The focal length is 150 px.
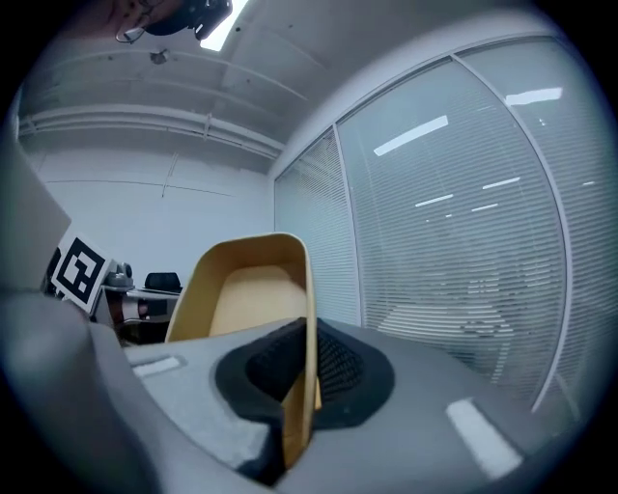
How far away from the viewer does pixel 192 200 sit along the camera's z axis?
145.8 cm

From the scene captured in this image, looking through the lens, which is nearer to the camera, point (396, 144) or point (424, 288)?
point (424, 288)

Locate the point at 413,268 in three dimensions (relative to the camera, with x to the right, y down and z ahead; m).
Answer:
(0.531, 0.121, 0.655)

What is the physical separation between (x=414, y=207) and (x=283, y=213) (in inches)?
53.51

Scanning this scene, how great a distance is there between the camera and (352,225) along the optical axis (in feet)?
3.095

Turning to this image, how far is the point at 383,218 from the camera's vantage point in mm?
796

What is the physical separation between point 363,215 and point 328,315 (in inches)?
30.98

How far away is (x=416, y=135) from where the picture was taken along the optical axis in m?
0.611

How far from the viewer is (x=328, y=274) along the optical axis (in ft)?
3.620

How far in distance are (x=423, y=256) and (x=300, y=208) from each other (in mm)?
1119

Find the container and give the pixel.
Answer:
(246,299)

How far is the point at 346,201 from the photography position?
100.7cm

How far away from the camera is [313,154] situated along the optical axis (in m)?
1.318

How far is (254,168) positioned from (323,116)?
1.324 meters

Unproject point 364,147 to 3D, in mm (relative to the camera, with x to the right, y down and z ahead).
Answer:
(384, -698, 888)

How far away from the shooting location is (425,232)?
617 mm

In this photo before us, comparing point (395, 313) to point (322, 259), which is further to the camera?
point (322, 259)

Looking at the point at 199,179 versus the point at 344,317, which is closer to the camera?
the point at 344,317
